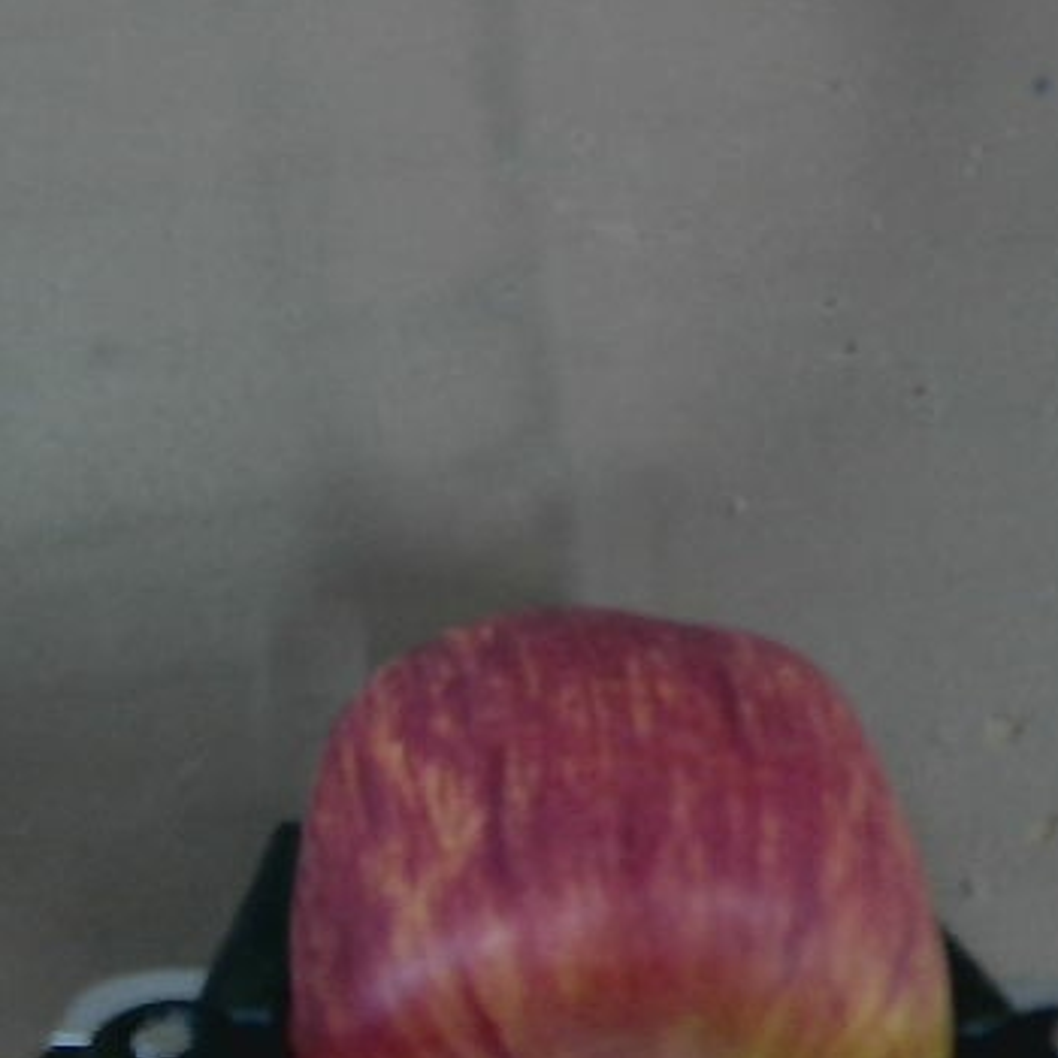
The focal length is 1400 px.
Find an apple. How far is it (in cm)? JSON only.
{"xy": [618, 929], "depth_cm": 10.5}
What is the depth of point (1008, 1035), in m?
0.11
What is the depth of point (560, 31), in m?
0.15
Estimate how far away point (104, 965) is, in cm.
16.3
